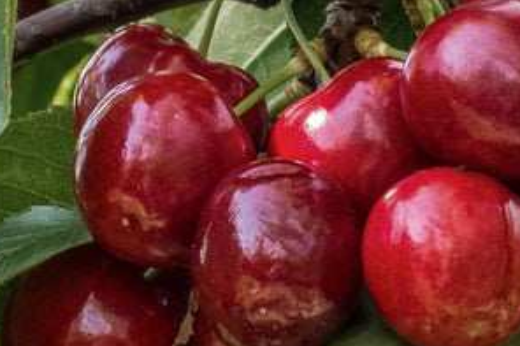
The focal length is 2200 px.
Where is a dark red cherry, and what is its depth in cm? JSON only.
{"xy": [155, 165], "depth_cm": 25.9}
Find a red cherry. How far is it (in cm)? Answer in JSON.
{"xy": [276, 259], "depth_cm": 24.9}
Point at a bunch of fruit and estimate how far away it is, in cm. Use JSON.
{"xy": [339, 171], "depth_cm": 26.1}
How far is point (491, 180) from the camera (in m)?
0.252
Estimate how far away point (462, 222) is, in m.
0.246
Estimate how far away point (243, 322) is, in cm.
25.0
